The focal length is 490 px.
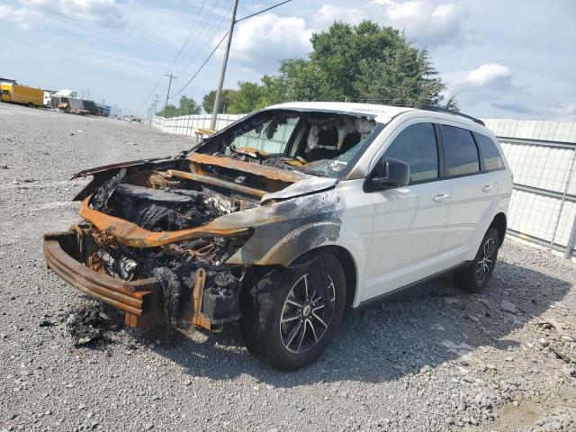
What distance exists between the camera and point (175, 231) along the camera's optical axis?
3197 mm

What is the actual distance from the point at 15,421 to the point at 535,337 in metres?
4.77

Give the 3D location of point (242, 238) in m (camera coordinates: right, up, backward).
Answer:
(-0.30, -0.15, -3.25)

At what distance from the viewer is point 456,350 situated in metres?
4.48

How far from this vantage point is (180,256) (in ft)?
10.9

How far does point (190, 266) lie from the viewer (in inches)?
126

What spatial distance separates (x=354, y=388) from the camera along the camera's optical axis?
3510 mm

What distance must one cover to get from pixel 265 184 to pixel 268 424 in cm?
192

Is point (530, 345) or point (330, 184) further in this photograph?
point (530, 345)

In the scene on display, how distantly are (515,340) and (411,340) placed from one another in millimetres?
1279

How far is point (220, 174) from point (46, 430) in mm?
2531

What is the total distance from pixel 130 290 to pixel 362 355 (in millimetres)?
1973

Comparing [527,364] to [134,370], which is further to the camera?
[527,364]

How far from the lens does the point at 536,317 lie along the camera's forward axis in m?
5.79

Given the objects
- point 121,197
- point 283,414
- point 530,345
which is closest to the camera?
point 283,414

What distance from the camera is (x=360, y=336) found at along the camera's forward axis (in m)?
4.33

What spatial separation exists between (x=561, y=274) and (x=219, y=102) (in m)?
20.4

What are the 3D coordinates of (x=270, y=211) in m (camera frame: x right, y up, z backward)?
(-0.11, 0.03, -3.16)

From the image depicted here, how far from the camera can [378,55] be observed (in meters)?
48.8

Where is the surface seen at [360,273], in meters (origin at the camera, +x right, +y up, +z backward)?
(0.56, -0.44, -3.79)

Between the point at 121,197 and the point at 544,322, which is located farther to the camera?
the point at 544,322

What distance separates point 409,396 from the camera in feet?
11.6

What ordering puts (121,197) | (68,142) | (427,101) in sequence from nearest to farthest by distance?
(121,197) < (68,142) < (427,101)
